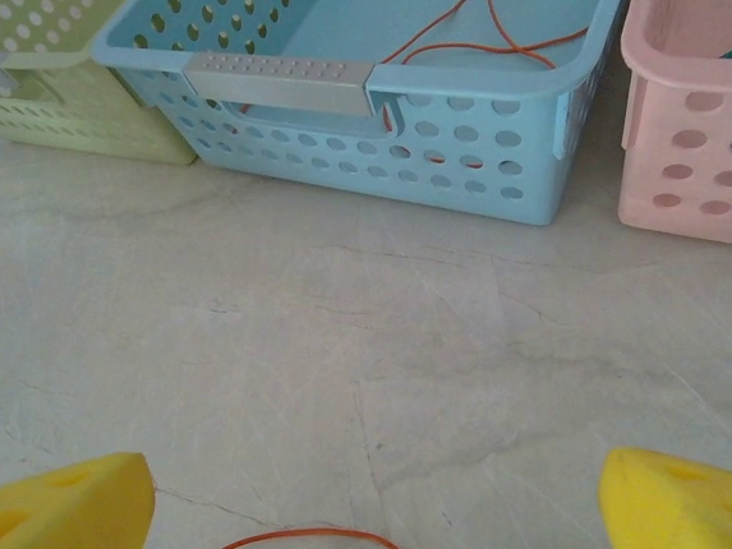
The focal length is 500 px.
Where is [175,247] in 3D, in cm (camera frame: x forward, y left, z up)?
(26.8, 10.2, 1.5)

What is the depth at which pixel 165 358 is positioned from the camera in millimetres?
232

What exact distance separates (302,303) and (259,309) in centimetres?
2.1

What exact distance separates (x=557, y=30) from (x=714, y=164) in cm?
14.7

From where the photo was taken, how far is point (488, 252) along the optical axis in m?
0.212

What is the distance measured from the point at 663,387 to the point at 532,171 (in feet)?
0.282

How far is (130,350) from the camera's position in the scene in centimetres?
24.0

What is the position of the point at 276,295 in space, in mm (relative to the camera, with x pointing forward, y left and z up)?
(232, 41, -10)

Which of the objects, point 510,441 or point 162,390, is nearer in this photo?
point 510,441

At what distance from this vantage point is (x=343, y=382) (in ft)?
0.658

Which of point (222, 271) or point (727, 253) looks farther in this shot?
point (222, 271)

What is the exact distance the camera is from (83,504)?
2.87 inches

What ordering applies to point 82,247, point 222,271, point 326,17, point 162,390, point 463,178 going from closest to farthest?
1. point 463,178
2. point 162,390
3. point 222,271
4. point 82,247
5. point 326,17

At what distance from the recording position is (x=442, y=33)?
290 millimetres

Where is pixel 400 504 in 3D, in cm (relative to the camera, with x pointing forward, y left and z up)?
(17.1, -1.2, -8.0)

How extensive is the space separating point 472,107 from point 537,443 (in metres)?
0.114

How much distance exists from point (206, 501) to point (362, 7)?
298 mm

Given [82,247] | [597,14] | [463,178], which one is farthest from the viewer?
[82,247]

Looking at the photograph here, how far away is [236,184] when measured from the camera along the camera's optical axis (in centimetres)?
28.0

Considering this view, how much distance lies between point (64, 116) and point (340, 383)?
234mm

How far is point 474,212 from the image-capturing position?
0.718ft

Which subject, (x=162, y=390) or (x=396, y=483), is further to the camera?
(x=162, y=390)

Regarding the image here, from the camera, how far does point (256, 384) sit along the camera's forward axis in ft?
0.692
